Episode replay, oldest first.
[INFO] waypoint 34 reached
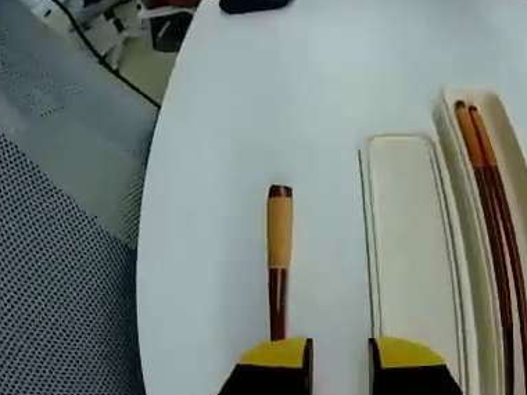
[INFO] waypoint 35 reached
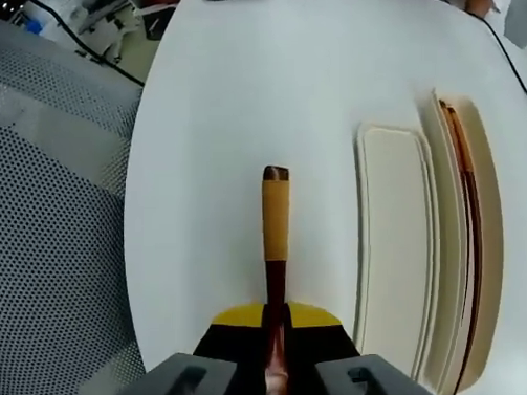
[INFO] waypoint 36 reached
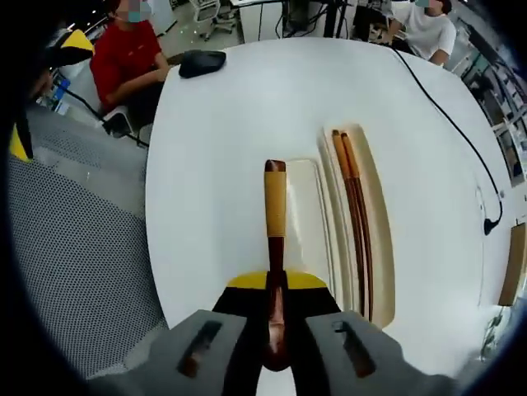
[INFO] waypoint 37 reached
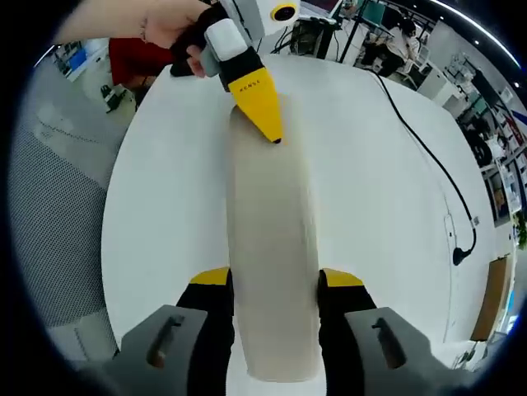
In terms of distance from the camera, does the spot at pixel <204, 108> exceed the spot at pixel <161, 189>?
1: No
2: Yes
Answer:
2
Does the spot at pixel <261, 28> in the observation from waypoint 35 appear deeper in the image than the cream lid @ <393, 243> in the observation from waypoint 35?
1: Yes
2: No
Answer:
1
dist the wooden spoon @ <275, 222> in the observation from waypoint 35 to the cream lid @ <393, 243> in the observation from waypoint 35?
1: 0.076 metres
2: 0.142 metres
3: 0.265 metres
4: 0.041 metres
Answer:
1
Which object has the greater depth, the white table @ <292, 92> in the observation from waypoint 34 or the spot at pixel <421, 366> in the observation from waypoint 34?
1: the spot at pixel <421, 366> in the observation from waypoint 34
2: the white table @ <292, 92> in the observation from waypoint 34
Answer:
2
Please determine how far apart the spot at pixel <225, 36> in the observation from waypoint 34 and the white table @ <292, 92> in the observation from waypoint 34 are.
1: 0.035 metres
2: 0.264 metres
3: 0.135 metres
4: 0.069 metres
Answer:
3
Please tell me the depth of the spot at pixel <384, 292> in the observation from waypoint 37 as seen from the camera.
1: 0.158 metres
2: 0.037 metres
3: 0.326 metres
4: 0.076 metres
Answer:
1
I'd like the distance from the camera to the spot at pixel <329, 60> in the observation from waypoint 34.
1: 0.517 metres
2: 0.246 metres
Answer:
2
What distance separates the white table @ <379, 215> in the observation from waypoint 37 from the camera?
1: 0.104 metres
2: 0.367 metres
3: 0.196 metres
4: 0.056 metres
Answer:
3
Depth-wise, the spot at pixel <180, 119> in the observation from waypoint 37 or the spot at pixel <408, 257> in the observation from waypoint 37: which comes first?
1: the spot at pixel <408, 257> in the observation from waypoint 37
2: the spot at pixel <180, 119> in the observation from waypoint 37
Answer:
1
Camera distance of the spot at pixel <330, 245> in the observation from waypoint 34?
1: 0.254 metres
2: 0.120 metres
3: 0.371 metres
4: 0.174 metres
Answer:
4
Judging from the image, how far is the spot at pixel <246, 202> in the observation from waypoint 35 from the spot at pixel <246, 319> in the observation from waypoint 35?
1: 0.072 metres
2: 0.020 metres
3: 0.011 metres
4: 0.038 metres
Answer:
1
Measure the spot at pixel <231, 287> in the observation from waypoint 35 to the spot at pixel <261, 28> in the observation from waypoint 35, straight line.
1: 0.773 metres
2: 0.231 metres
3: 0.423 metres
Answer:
2
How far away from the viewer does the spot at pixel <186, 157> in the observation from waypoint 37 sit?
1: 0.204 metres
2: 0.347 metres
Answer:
1
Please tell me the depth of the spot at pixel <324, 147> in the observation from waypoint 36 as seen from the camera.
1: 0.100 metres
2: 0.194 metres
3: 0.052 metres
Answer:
2
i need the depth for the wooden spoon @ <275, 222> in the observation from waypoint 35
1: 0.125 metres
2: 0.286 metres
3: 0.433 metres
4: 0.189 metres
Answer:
1
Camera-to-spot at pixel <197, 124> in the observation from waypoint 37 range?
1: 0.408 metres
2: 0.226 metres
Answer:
2
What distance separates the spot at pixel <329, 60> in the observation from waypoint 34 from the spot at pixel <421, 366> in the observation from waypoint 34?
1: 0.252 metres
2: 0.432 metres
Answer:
1
